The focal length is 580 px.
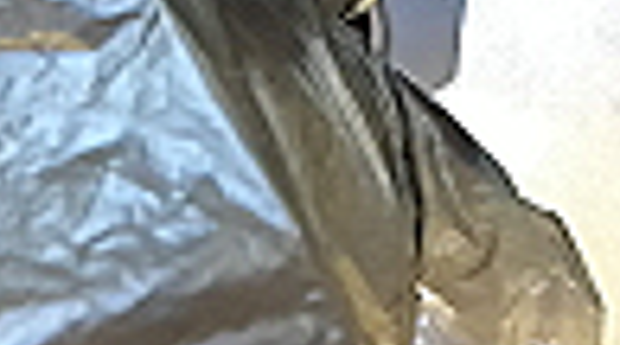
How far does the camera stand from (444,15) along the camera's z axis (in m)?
0.594

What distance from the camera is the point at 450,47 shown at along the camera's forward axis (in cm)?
59.9

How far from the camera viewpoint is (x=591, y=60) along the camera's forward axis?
121.8cm

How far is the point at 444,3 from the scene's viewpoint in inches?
23.35

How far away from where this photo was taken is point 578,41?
1.189 m

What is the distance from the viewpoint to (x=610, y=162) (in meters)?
1.290

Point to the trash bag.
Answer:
(35, 182)

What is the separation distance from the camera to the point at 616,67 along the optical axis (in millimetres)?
1267
